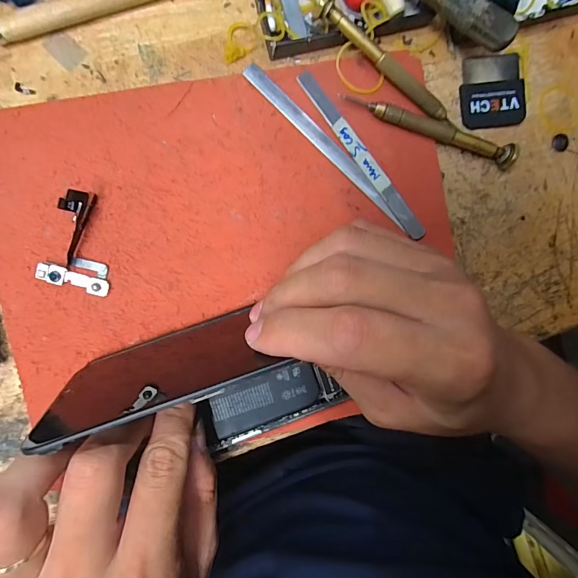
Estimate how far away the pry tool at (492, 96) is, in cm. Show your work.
Edges: (492, 55), (492, 128)
Real size parallel to the image plane ≈ 4.4 cm
Size in pixels = 128 - 55 = 73 px
Focal length ≈ 370 px
Distance from the camera = focal length * real size / size in pixels = 370 * 4.4 / 73 = 22.3 cm
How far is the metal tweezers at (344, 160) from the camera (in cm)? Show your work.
Edges: (252, 64), (424, 235)
Real size parallel to the image plane ≈ 13.8 cm
Size in pixels = sqrt((424 - 252)^2 + (235 - 64)^2) = 243 px
Distance from the camera = focal length * real size / size in pixels = 370 * 13.8 / 243 = 21.0 cm
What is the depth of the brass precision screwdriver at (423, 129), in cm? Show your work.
Edges: (344, 98), (517, 157)
Real size parallel to the image plane ≈ 10.6 cm
Size in pixels = sqrt((517 - 344)^2 + (157 - 98)^2) = 183 px
Distance from the camera = focal length * real size / size in pixels = 370 * 10.6 / 183 = 21.4 cm
